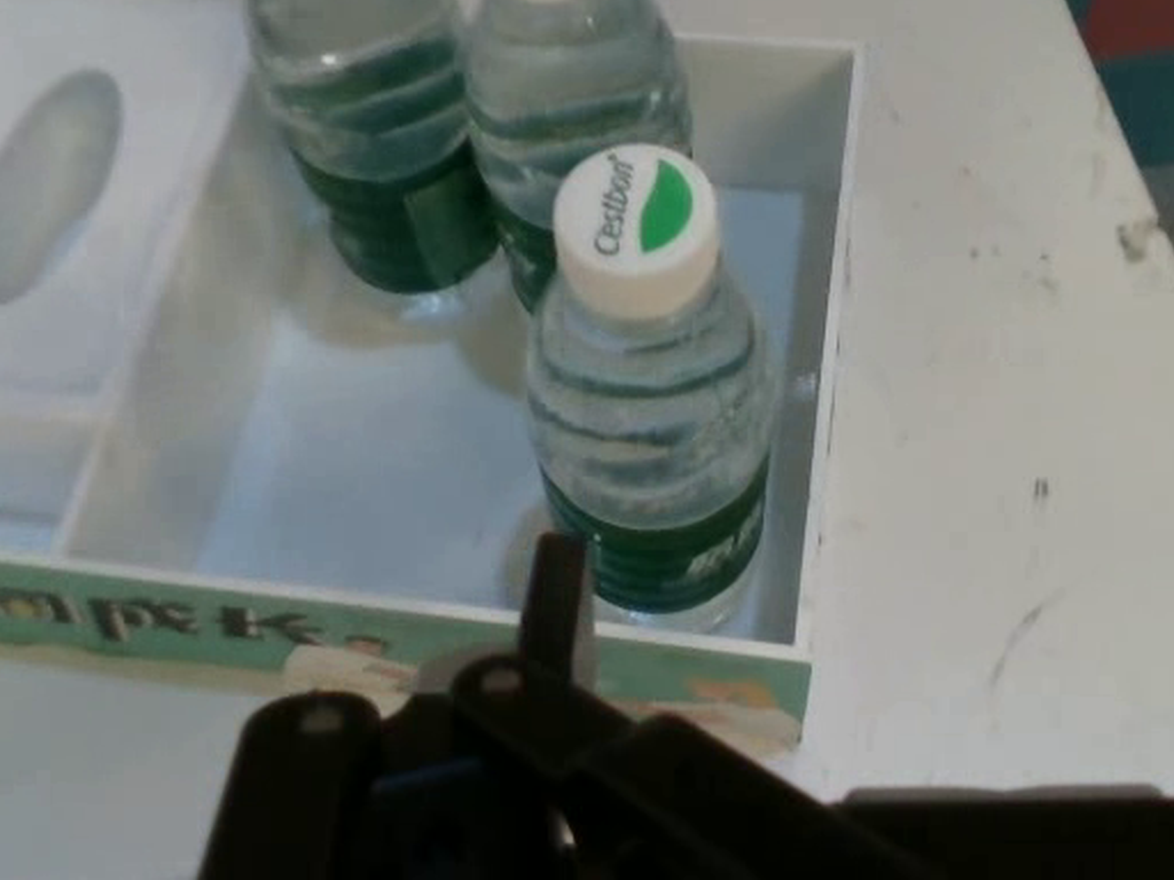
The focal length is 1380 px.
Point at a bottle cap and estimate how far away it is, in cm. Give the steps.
Pixel: (634, 209)
Endpoints: (637, 145), (637, 319)
Apparent span = 319 - 145 = 174 px
True span ≈ 3.5 cm
Distance = focal length · true span / apparent span = 1380 · 3.5 / 174 = 27.8 cm
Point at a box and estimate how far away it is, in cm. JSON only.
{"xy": [303, 473], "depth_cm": 45.6}
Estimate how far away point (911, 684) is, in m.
0.41
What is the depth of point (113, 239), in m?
0.41
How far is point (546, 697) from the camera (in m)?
0.13
